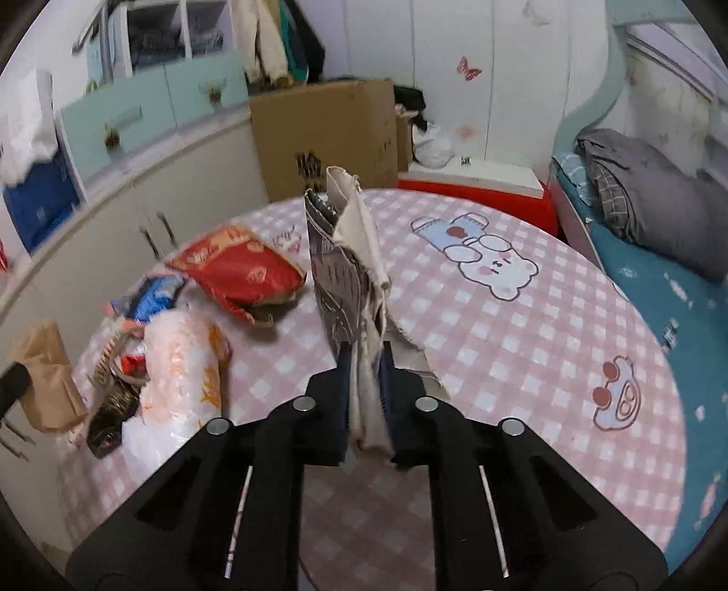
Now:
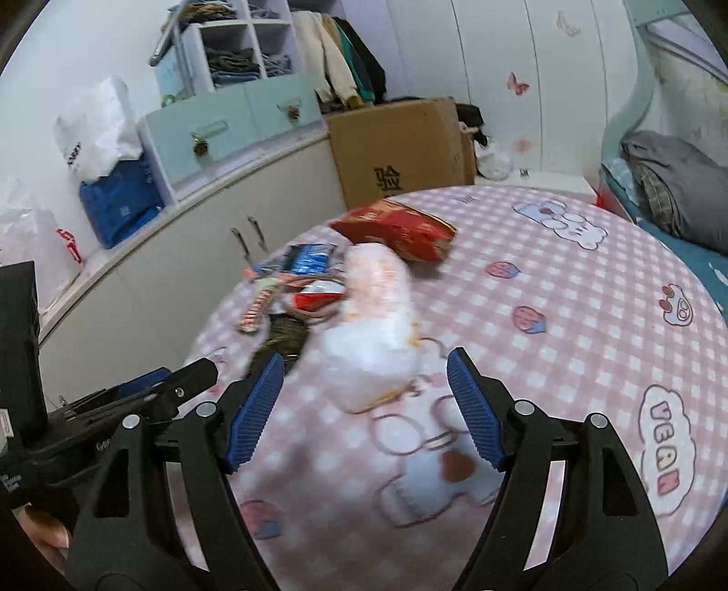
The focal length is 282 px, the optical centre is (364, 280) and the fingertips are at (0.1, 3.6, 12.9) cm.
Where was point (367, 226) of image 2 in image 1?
[191, 273]
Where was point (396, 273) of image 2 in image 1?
[184, 363]
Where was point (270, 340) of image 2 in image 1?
[102, 409]
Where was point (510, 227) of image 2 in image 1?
[396, 259]
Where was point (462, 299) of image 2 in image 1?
[290, 381]
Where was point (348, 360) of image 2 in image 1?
[137, 461]
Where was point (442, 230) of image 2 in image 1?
[283, 277]
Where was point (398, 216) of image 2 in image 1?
[230, 257]
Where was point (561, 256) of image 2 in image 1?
[455, 313]
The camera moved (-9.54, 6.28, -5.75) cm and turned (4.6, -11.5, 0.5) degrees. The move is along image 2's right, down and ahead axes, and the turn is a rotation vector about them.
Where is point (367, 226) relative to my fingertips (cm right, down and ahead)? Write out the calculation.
In image 1: (191, 273)
Lens distortion: too large to triangulate
Depth by eye ≈ 27.0 cm
Right of the camera = (x − centre x) × depth ÷ focal length = (367 − 364) × 27.0 ÷ 282 = 0.3 cm
Down from the camera = (y − centre y) × depth ÷ focal length = (226 − 280) × 27.0 ÷ 282 = -5.2 cm
From the fingertips = (right, down, depth) − fingertips = (0.3, -5.2, 27.0) − (0.1, 3.6, 12.9) = (0.2, -8.8, 14.1) cm
Between the fingers? no
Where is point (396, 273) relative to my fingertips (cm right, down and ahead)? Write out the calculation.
In image 1: (184, 363)
Lens distortion: too large to triangulate
Depth by eye ≈ 20.2 cm
Right of the camera = (x − centre x) × depth ÷ focal length = (396 − 364) × 20.2 ÷ 282 = 2.3 cm
Down from the camera = (y − centre y) × depth ÷ focal length = (273 − 280) × 20.2 ÷ 282 = -0.5 cm
From the fingertips = (right, down, depth) − fingertips = (2.3, -0.5, 20.2) − (0.1, 3.6, 12.9) = (2.2, -4.1, 7.3) cm
Between the fingers? no
